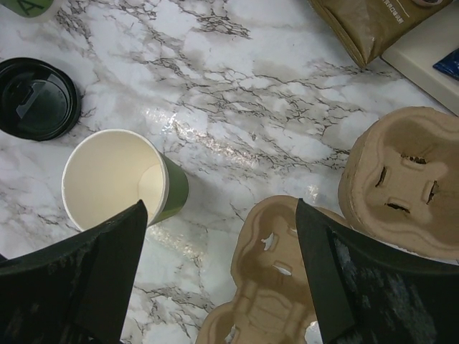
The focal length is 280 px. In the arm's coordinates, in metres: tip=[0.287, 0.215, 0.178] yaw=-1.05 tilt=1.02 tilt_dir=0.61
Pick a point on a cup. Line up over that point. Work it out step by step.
Cup: at (115, 168)
Spot straight below the gripper: (246, 212)
Gap right in the image ≈ -0.121 m
Gap up in the image ≈ 0.042 m
Image right, in the arm's axes = (cos(yaw), sin(yaw)) = (cos(-1.05), sin(-1.05)) = (0.498, -0.867)
Image up, in the arm's axes = (-sin(yaw), cos(yaw)) = (0.867, 0.498)
Move = gap right × image right + gap up × image up = -0.121 × (0.498, -0.867) + 0.042 × (0.867, 0.498) = (-0.024, 0.126) m
Goal = tip + move = (0.287, 0.215) + (-0.024, 0.126) = (0.263, 0.341) m
Length of the move = √((-0.024)² + 0.126²) = 0.128 m
Lined up before moving (within 0.02 m)? 0.128 ≥ 0.02, so no
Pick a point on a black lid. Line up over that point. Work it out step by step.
Black lid: at (40, 100)
Spot straight below the gripper: (246, 212)
Gap right in the image ≈ -0.244 m
Gap up in the image ≈ 0.133 m
Image right, in the arm's axes = (cos(yaw), sin(yaw)) = (cos(-1.05), sin(-1.05)) = (0.498, -0.867)
Image up, in the arm's axes = (-sin(yaw), cos(yaw)) = (0.867, 0.498)
Move = gap right × image right + gap up × image up = -0.244 × (0.498, -0.867) + 0.133 × (0.867, 0.498) = (-0.006, 0.278) m
Goal = tip + move = (0.287, 0.215) + (-0.006, 0.278) = (0.281, 0.493) m
Length of the move = √((-0.006)² + 0.278²) = 0.278 m
Lined up before moving (within 0.02 m)? 0.278 ≥ 0.02, so no
